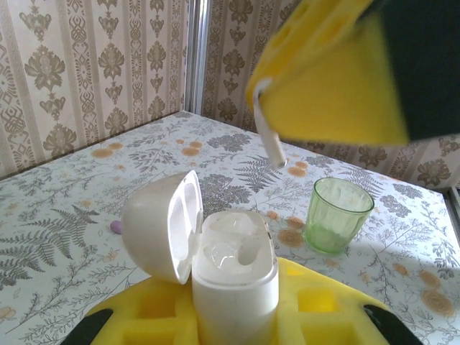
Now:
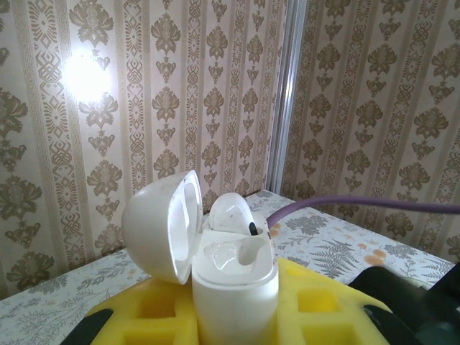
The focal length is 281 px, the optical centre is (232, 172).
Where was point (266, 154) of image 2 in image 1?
[182, 68]
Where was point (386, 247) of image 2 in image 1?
[307, 159]
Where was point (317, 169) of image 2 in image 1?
[239, 85]
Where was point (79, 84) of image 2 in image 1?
out of view
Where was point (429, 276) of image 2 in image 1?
[344, 180]
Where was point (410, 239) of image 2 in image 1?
[327, 151]
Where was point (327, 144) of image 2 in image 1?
[249, 55]
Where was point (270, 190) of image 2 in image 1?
[190, 110]
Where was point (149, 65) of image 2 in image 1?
out of view
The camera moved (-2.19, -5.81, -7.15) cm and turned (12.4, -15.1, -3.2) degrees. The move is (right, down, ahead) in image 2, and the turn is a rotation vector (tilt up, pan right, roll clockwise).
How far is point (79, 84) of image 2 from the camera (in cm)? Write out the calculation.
In image 1: out of view, so can't triangulate
Estimated depth ≈ 45.8 cm
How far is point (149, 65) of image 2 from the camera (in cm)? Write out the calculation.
In image 1: out of view, so can't triangulate
Estimated depth ≈ 54.0 cm
